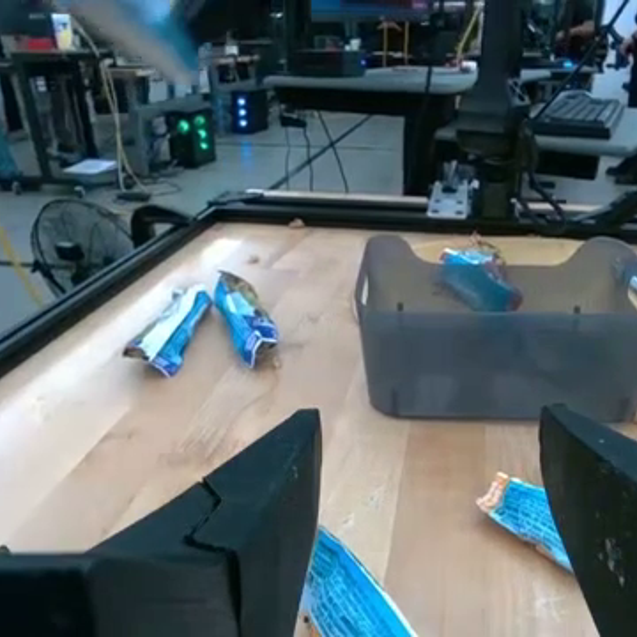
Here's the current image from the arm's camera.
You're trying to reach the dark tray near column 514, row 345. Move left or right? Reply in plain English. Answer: Right, that's it.
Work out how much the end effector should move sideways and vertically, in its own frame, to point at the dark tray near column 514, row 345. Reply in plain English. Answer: Go 7.5 centimeters to the right and 7.6 centimeters down.
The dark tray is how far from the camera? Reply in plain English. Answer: Close to 34.7 centimeters.
